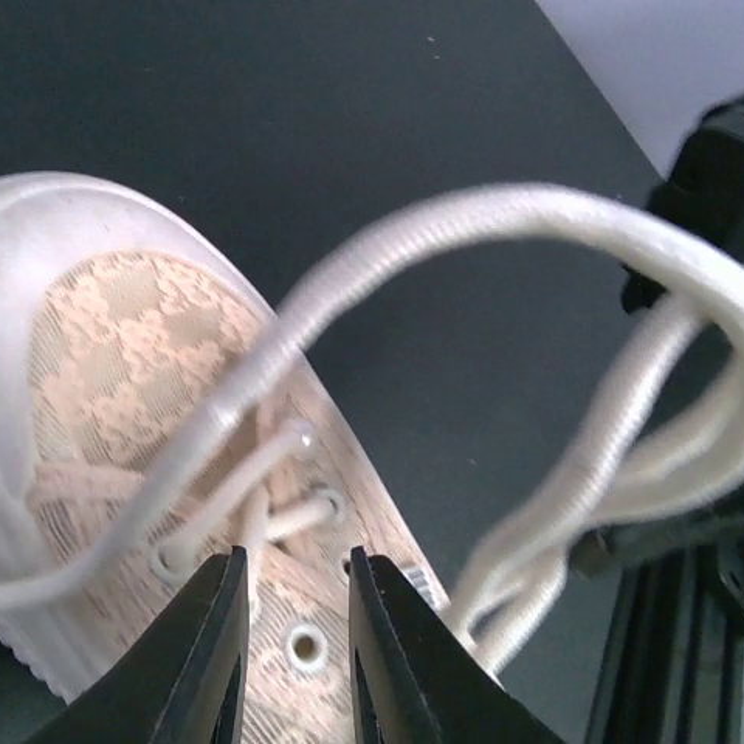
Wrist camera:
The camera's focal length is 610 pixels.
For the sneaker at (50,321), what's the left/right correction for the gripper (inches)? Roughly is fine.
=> In the left-right direction, the sneaker at (50,321) is displaced from the claw by 2 inches left.
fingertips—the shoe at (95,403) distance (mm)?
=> Right now, the shoe at (95,403) is 61 millimetres from the gripper tips.
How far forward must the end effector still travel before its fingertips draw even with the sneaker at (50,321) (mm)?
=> The sneaker at (50,321) lies ahead of the gripper tips, along the gripper axis, by 38 millimetres.
